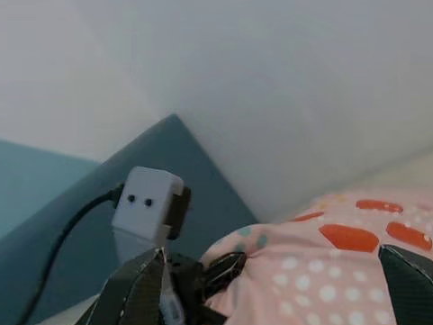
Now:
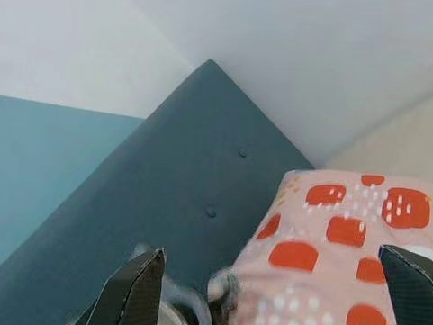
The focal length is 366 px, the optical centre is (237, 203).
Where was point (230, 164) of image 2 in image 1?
hidden
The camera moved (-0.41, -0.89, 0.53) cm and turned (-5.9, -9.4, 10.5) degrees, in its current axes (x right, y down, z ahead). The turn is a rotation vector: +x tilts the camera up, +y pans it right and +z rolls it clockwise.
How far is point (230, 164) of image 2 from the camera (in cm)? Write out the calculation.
Match in image 1: hidden, so can't triangulate
Depth by eye ≈ 83.2 cm
